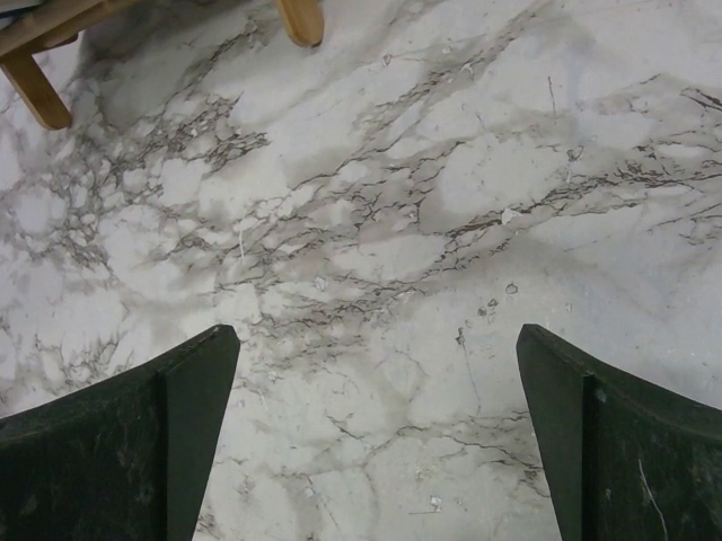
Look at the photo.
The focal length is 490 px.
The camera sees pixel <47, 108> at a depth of 52 centimeters.
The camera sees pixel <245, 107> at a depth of 38 centimeters.
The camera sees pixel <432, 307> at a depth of 26 centimeters.
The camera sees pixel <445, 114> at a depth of 27 centimeters.
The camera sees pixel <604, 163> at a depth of 22 centimeters.
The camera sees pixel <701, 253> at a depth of 19 centimeters.
